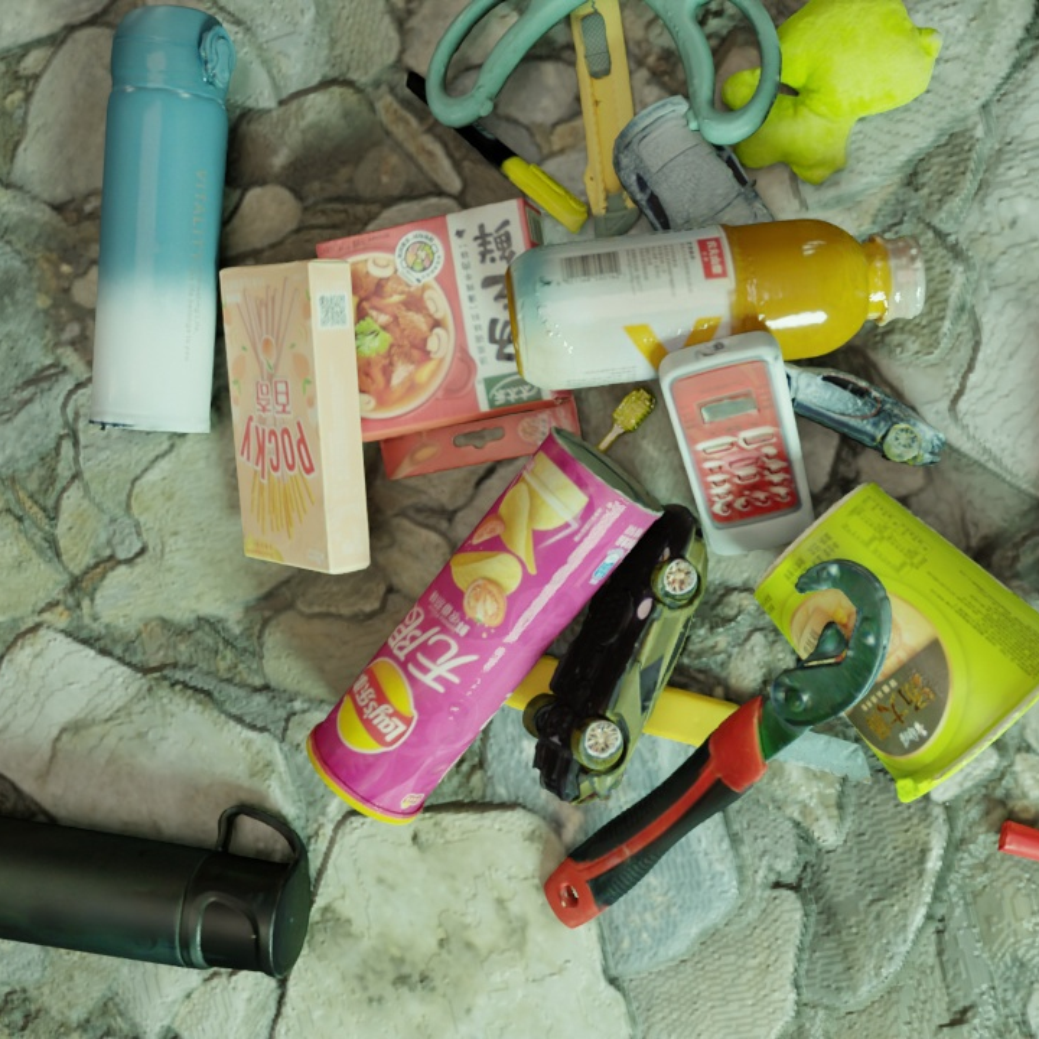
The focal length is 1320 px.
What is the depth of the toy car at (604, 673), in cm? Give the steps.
Edge pixels: (688, 509), (547, 791)
Physical size across the view: about 15.7 cm
Size in pixels = sqrt((688 - 547)^2 + (791 - 509)^2) = 315 px
Distance from the camera = focal length * physical size / size in pixels = 1320 * 15.7 / 315 = 65.8 cm
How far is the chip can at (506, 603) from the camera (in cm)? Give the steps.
Edge pixels: (612, 465), (341, 798)
Physical size across the view: about 21.6 cm
Size in pixels = sqrt((612 - 341)^2 + (798 - 465)^2) = 429 px
Distance from the camera = focal length * physical size / size in pixels = 1320 * 21.6 / 429 = 66.5 cm
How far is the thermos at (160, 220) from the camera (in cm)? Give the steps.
Edge pixels: (174, 5), (147, 432)
Physical size across the view: about 22.8 cm
Size in pixels = sqrt((174 - 147)^2 + (432 - 5)^2) = 428 px
Distance from the camera = focal length * physical size / size in pixels = 1320 * 22.8 / 428 = 70.3 cm
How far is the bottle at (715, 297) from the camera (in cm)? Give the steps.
Edge pixels: (509, 321), (924, 273)
Physical size across the view: about 19.4 cm
Size in pixels = sqrt((924 - 509)^2 + (321 - 273)^2) = 418 px
Distance from the camera = focal length * physical size / size in pixels = 1320 * 19.4 / 418 = 61.3 cm
